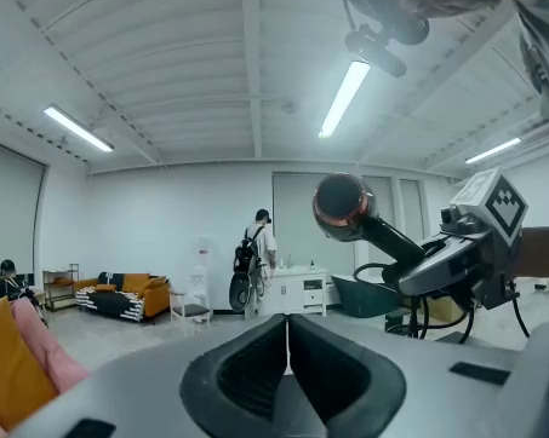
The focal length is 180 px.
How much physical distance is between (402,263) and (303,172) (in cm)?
342.7

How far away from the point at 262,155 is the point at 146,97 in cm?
198.6

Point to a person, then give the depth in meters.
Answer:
(257,253), 2.256 meters

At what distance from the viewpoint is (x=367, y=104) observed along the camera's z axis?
2007mm

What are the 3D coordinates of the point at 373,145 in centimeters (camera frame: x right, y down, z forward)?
(167.1, -126.9, 274.1)

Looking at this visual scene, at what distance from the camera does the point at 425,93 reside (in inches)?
59.16

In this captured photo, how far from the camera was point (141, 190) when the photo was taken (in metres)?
3.179

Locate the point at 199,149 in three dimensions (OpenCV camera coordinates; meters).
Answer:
(-1.375, -1.269, 3.134)

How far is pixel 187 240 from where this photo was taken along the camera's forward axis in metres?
3.086

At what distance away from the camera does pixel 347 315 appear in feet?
8.678

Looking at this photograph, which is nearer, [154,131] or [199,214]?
[154,131]

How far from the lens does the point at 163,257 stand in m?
3.020

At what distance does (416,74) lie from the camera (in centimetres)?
137.7

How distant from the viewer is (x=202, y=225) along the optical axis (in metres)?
3.143

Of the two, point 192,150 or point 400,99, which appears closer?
point 400,99

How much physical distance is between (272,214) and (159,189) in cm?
221.0

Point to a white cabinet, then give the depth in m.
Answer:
(297, 289), 2.602 m

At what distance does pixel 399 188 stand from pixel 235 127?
134.75 inches

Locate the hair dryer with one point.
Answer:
[346, 207]

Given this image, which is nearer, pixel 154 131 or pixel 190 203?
pixel 154 131
